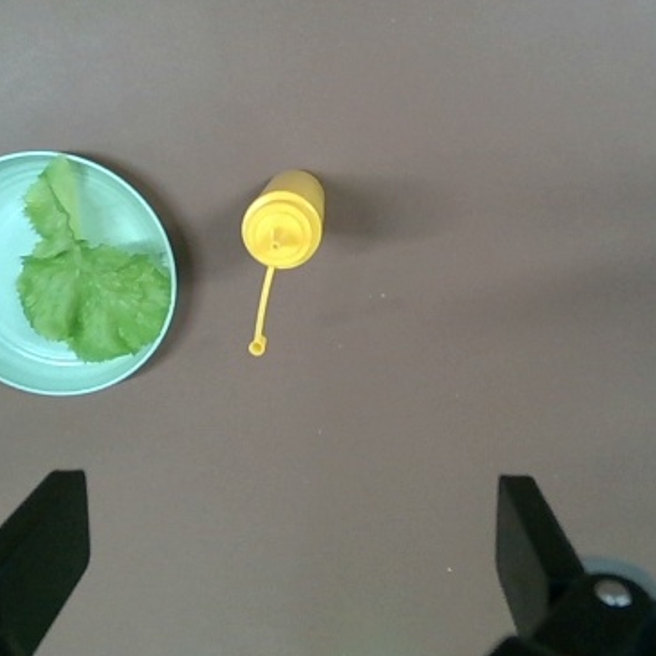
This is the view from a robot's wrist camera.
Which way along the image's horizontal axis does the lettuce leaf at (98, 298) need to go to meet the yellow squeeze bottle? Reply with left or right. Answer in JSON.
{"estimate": "right"}
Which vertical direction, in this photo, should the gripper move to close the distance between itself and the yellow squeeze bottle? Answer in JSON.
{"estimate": "up"}
